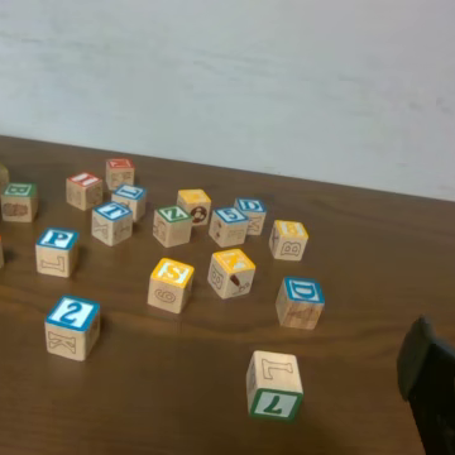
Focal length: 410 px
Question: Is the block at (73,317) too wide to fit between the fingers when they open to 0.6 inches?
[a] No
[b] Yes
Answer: b

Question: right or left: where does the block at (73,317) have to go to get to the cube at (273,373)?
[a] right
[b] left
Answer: a

